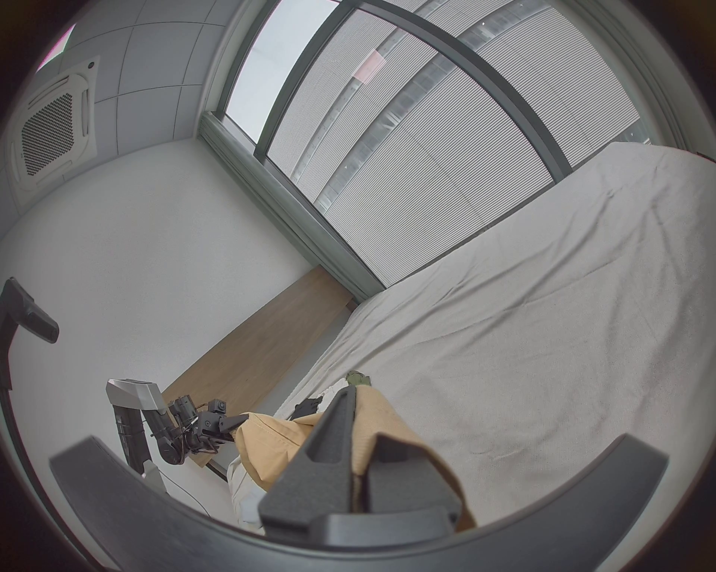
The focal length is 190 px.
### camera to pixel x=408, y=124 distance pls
89.0cm

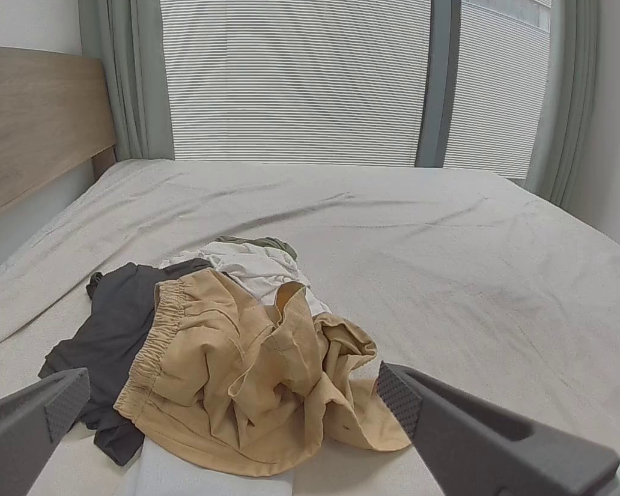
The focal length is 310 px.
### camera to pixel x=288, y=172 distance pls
122.9cm

